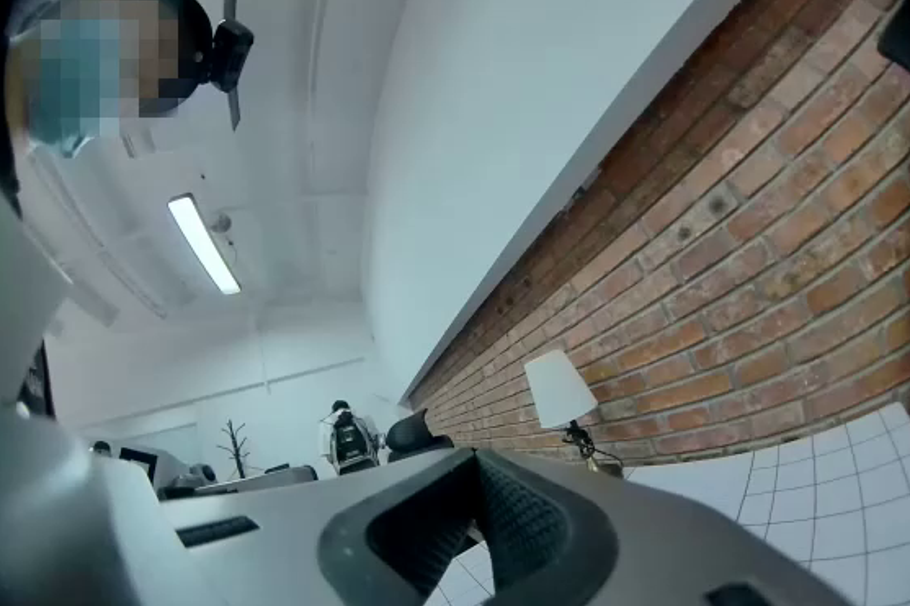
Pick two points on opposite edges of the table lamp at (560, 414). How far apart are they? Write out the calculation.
Real span ~ 14.6 cm
Edge pixels: (540, 420), (597, 404)
Span in pixels = sqrt((597 - 540)**2 + (420 - 404)**2) = 59 px
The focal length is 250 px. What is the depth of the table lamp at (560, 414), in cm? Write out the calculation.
Distance = focal length * real span / span in pixels = 250 * 14.6 / 59 = 61.9 cm
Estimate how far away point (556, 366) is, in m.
0.597
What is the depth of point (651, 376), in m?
0.506
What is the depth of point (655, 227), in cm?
42.7
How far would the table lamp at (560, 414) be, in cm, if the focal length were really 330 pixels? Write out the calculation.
Distance = focal length * real span / span in pixels = 330 * 14.6 / 59 = 81.7 cm
